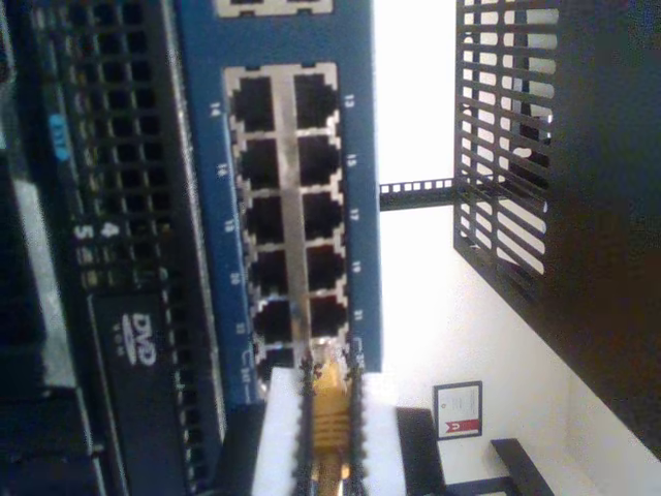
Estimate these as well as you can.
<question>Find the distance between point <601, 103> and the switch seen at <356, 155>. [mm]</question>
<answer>Straight line: 233 mm.</answer>
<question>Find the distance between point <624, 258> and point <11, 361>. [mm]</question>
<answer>Straight line: 292 mm.</answer>
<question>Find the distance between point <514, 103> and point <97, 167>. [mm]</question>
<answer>Straight line: 391 mm.</answer>
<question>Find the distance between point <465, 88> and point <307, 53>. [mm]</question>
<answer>Straight line: 465 mm.</answer>
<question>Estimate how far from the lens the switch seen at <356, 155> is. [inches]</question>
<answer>6.2 in or so.</answer>
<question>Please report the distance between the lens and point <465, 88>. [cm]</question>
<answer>It's roughly 58.3 cm from the lens.</answer>
